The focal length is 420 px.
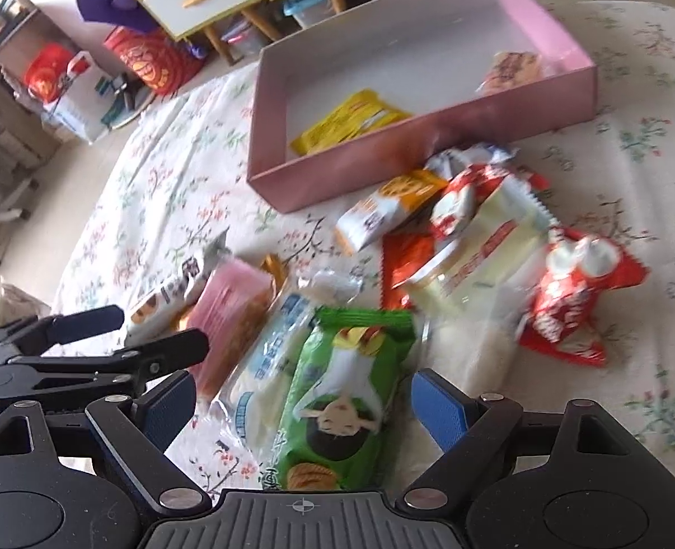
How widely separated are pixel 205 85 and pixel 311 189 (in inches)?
12.92

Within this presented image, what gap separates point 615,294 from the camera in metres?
0.19

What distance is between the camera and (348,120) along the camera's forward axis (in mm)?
297

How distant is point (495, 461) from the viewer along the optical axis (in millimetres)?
70

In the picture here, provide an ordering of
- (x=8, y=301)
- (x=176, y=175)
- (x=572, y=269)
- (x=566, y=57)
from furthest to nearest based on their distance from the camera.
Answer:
(x=8, y=301)
(x=176, y=175)
(x=566, y=57)
(x=572, y=269)

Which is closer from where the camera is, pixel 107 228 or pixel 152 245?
pixel 152 245

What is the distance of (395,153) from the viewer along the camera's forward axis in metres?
0.27

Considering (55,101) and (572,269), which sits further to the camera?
(55,101)

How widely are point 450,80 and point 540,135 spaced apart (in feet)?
0.33

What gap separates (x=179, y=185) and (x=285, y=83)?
0.15m

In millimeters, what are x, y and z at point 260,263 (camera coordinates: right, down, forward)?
(-56, -8, 304)

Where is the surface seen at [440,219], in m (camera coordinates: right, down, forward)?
(0.057, -0.030, 0.224)

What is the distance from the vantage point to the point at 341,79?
37.0 centimetres

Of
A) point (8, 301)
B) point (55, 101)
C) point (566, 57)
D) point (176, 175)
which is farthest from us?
point (55, 101)

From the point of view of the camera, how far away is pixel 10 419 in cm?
6.5

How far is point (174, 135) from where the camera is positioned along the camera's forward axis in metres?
0.48

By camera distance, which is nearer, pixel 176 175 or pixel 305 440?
pixel 305 440

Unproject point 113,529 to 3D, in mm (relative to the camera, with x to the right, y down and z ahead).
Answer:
(-30, 36, 44)

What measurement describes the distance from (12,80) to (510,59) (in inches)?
81.57

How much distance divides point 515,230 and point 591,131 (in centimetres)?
11.1

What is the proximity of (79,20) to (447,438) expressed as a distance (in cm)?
207.5

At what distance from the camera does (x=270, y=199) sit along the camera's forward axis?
11.78 inches

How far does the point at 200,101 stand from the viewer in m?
0.49
